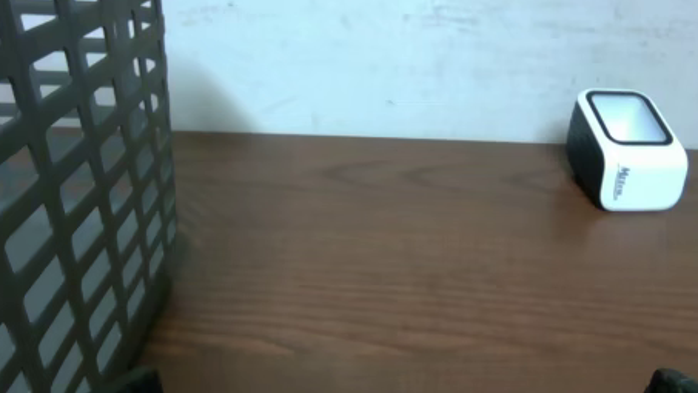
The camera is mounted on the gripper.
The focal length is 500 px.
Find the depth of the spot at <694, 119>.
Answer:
58.7 centimetres
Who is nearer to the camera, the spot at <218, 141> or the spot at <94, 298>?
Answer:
the spot at <94, 298>
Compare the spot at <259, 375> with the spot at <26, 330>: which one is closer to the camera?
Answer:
the spot at <26, 330>
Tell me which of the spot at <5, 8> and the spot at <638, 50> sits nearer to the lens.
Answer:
the spot at <5, 8>
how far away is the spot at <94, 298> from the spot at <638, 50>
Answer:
58.0 centimetres
